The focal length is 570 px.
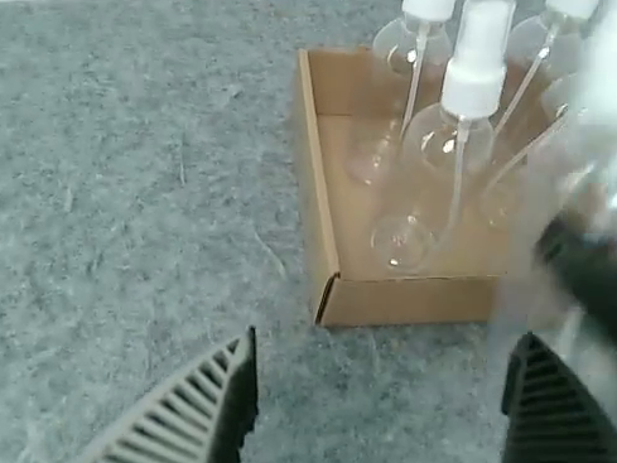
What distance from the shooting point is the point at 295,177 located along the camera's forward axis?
344 mm

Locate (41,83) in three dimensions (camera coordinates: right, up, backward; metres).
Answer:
(-0.168, 0.092, -0.368)

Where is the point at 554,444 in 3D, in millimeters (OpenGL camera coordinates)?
(40, -35, -91)

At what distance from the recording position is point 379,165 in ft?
1.147

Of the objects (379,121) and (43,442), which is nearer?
(43,442)

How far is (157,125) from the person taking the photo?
35.8cm

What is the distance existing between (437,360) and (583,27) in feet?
0.591

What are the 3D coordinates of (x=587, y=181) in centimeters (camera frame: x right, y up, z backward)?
(6.3, 1.1, -12.9)

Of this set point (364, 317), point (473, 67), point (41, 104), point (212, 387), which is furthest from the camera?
point (41, 104)

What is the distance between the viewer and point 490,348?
0.949ft

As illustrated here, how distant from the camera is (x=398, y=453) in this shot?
254 millimetres

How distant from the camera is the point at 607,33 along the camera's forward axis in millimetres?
129

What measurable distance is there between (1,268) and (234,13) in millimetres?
251

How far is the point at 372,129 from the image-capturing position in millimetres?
349

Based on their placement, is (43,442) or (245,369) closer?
(245,369)

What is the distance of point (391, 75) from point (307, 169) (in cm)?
6.4

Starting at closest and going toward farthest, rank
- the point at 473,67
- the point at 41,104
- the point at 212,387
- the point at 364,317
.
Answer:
1. the point at 212,387
2. the point at 473,67
3. the point at 364,317
4. the point at 41,104

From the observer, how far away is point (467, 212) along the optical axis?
342 millimetres

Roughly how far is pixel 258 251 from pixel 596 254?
208mm

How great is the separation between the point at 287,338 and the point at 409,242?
93 millimetres

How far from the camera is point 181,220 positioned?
0.317 metres

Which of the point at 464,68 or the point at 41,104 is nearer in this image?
the point at 464,68

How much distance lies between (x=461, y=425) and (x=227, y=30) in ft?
1.022
